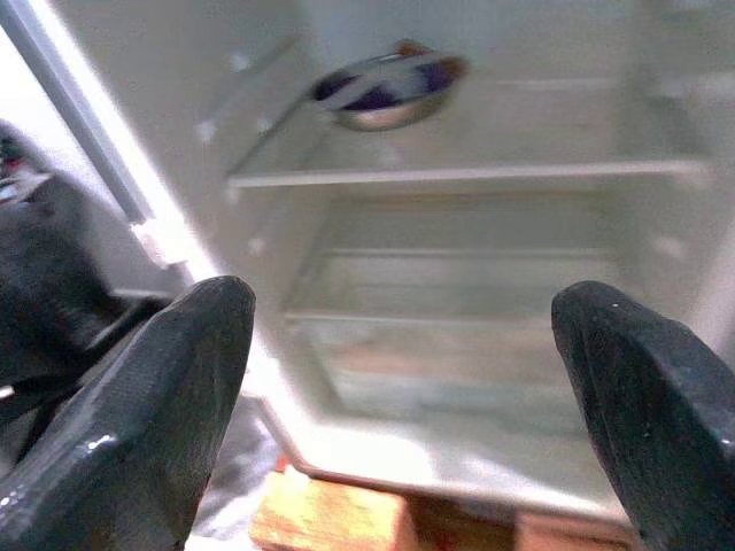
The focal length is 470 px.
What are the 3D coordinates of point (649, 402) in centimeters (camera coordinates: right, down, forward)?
(4.0, 1.9, 6.4)

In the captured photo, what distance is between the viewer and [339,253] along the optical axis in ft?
2.011

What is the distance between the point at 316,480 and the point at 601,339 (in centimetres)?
65.7

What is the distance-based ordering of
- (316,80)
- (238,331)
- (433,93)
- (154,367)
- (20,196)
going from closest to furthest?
(154,367), (238,331), (433,93), (316,80), (20,196)

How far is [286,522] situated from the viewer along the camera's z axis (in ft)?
2.126

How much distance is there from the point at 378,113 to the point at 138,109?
193 millimetres

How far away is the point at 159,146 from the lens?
328 millimetres

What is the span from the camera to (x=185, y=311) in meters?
0.077

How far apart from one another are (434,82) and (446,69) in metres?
0.029

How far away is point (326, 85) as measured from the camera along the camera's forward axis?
1.526ft

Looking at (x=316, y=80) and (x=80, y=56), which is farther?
(x=316, y=80)

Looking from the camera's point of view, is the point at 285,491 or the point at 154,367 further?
the point at 285,491

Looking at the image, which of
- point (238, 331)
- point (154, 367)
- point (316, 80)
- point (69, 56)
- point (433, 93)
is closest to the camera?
point (154, 367)

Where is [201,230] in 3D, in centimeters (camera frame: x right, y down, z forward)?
(-13.2, -3.1, 37.5)

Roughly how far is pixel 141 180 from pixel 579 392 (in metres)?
0.318

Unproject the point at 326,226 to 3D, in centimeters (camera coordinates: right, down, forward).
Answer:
(-4.8, -5.3, 59.3)

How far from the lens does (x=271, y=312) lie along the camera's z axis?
0.481 metres

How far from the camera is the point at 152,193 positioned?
331 mm

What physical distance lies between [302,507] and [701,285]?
55.7 cm

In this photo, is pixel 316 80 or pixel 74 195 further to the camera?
pixel 74 195

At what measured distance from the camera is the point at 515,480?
571mm

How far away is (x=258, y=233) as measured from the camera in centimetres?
45.0

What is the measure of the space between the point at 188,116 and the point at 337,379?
0.378 metres
